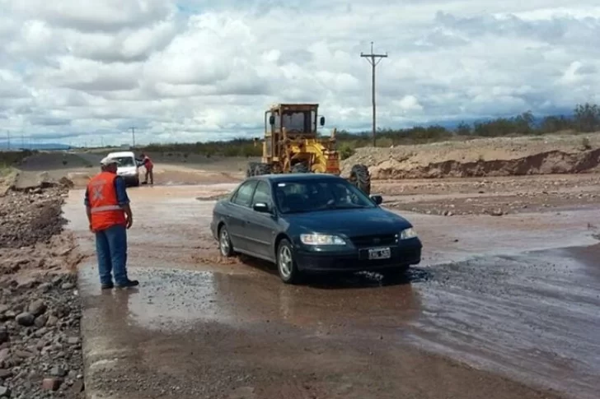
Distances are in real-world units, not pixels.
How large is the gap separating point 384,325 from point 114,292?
4066 millimetres

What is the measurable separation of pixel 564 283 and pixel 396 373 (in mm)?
4988

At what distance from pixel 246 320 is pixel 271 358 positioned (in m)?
1.77

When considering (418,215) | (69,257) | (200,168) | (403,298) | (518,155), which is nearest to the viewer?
(403,298)

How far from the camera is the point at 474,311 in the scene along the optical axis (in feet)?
32.0

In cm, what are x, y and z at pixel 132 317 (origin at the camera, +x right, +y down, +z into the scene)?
(-187, 132, 983)

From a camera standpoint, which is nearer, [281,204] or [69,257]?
[281,204]

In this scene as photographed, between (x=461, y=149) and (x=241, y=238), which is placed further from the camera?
(x=461, y=149)

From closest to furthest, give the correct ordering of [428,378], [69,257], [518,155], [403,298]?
[428,378], [403,298], [69,257], [518,155]

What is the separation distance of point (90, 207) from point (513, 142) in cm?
3629

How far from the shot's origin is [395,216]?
1220cm

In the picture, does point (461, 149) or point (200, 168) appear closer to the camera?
point (461, 149)

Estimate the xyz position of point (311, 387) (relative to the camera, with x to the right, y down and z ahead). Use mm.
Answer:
(94, 1481, 6941)

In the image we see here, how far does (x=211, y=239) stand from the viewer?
57.1ft

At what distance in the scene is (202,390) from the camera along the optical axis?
6953 millimetres

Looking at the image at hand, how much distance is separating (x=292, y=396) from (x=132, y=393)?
4.23 ft

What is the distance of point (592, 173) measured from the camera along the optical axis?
43250mm

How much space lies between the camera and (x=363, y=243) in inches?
448

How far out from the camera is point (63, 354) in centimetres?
889

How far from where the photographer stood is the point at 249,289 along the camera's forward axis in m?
11.6

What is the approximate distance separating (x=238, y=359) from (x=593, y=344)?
130 inches

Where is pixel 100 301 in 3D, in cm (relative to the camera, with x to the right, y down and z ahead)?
(-248, 127, 1093)

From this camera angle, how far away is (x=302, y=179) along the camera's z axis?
13164 millimetres
